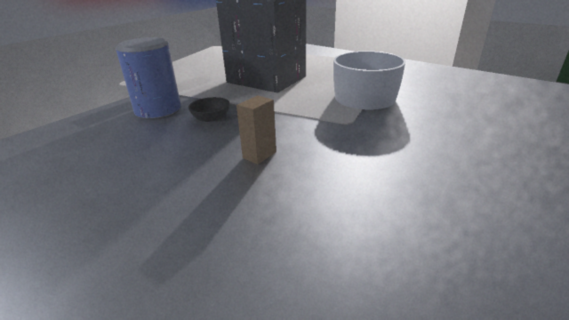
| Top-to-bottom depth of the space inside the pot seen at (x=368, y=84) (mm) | 57 mm |
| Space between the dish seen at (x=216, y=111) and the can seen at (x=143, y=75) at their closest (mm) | 25 mm |
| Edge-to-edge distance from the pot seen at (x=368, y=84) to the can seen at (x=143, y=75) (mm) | 253 mm |
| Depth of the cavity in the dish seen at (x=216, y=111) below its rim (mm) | 16 mm |
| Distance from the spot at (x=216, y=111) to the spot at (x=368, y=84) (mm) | 230 mm |
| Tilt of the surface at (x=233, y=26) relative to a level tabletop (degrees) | 90 degrees |
